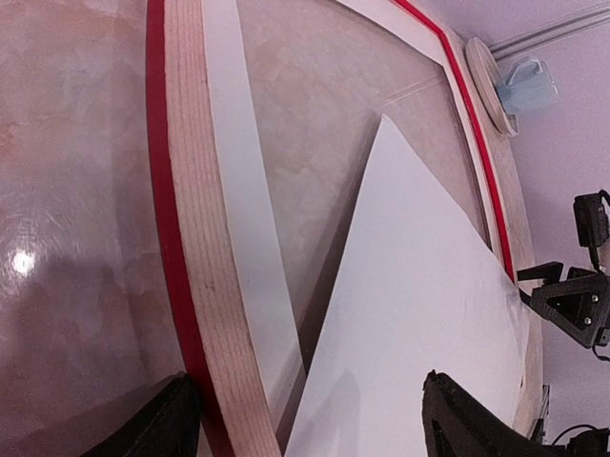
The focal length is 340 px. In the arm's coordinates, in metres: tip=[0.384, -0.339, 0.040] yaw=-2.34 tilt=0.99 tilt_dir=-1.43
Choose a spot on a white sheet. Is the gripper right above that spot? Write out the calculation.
White sheet: at (424, 300)
Where the gripper would land: (258, 383)
Error right in the picture ≈ 0.125 m
Error up in the picture ≈ 0.032 m
Picture right, in the arm's axes = (cos(yaw), sin(yaw)) = (cos(-2.34), sin(-2.34)) = (-0.696, -0.718)
Picture up, in the arm's axes = (-sin(yaw), cos(yaw)) = (0.718, -0.696)
Move = error right × picture right + error up × picture up = 0.125 × (-0.696, -0.718) + 0.032 × (0.718, -0.696) = (-0.064, -0.112) m
Goal = tip + move = (0.384, -0.339) + (-0.064, -0.112) = (0.320, -0.451) m
Length of the move = √((-0.064)² + (-0.112)²) = 0.129 m
Lined up (within 0.02 m)? 0.129 ≥ 0.02, so no
